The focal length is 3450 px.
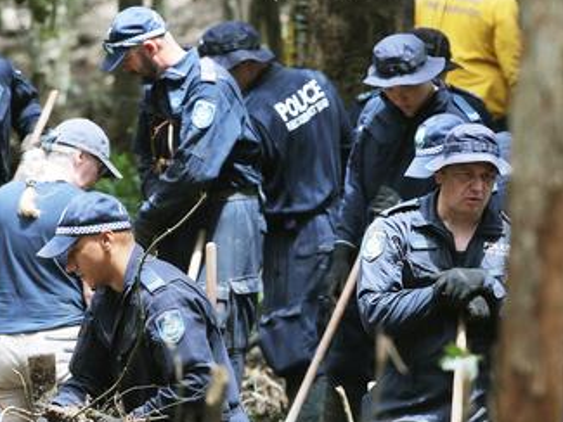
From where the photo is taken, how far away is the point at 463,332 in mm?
13523

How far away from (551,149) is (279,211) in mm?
9919

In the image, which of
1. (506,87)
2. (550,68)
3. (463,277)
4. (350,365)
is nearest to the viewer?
(550,68)

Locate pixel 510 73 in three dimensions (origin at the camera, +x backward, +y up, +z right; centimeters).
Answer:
(-1969, 79, 131)

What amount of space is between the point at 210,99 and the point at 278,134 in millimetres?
959

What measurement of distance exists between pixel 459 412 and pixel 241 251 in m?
4.21

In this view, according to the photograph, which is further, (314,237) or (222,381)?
(314,237)

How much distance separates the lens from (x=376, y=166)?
16856 millimetres

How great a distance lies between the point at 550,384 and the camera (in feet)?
26.2

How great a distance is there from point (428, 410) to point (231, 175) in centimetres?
363

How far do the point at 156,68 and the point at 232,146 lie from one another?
57 cm

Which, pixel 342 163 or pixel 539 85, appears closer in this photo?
pixel 539 85

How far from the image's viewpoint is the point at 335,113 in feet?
59.0

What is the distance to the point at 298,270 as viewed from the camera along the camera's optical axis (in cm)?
1775

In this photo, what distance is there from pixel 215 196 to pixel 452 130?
10.2 ft

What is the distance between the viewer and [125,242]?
14.0 metres

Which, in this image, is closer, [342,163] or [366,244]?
[366,244]

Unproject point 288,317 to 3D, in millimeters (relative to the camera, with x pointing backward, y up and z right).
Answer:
(-17659, -545, 35)

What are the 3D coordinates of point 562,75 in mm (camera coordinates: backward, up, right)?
(-7804, 308, 635)

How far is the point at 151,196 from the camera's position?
1688cm

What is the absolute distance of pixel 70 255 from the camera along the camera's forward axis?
46.3ft

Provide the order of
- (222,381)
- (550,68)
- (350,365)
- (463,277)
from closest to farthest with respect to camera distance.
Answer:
(550,68) → (222,381) → (463,277) → (350,365)

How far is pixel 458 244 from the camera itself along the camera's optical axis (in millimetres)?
14076
